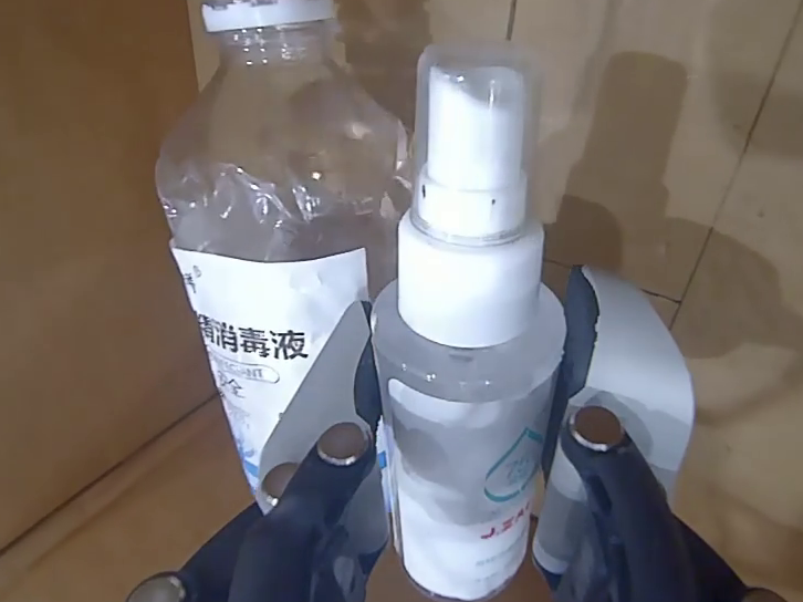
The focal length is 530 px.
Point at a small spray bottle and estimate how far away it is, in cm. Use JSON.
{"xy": [467, 329], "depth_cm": 8.9}
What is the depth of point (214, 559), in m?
0.077
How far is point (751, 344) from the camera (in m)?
0.137
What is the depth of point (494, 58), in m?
0.075
